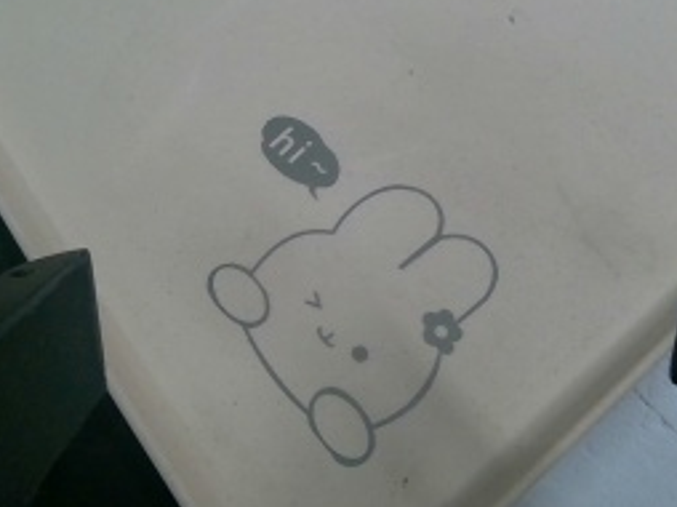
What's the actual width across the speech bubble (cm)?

1.8 cm.

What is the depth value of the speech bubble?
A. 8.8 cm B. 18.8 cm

B

